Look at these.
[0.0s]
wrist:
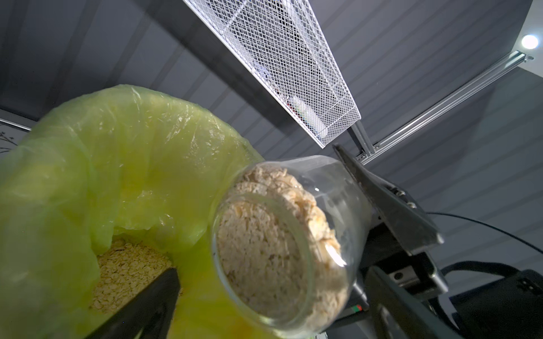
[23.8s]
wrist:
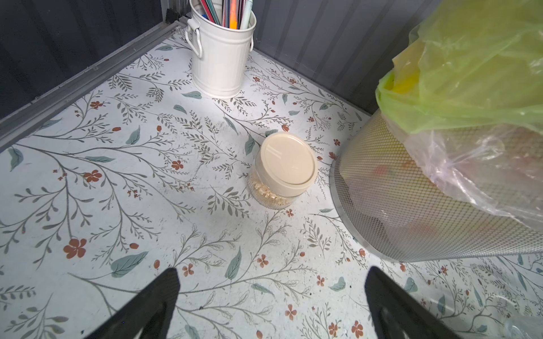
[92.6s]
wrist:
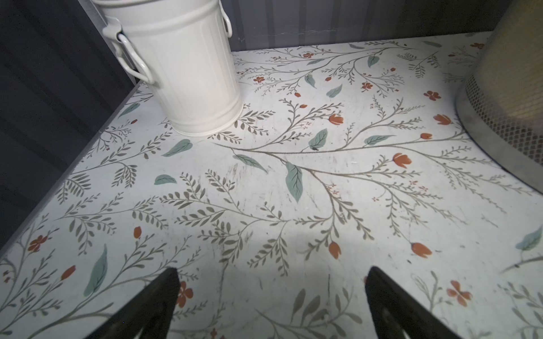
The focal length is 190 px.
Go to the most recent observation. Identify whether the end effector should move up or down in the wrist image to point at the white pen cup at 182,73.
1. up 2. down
1
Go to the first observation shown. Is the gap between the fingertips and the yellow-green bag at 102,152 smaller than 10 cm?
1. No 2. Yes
1
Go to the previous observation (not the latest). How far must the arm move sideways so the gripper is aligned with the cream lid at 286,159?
1.9 cm right
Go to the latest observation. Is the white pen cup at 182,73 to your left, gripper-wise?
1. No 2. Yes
2
